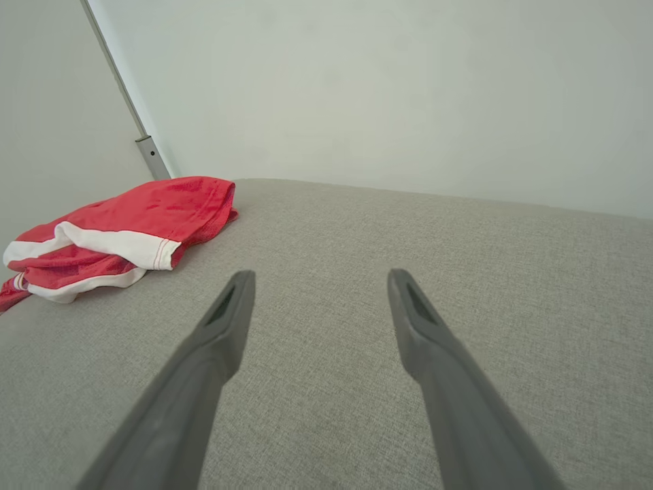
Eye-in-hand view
- Is the camera more than 16 centimeters away from the garment @ (114, 239)?
- Yes
- Length of the straight line joining the garment @ (114, 239) and the point at (407, 71)?
- About 42.8 centimeters
- Let me know how far beyond the point at (343, 28) the point at (75, 184) sits along the viewing direction.
- About 30.9 centimeters
- For this image, determine the depth of the point at (424, 271).
- About 25.3 centimeters
- Distance of the point at (588, 327) from camera < 10 centimeters?
- No
- Estimate the distance between the camera and the point at (407, 71).
- About 46.7 centimeters
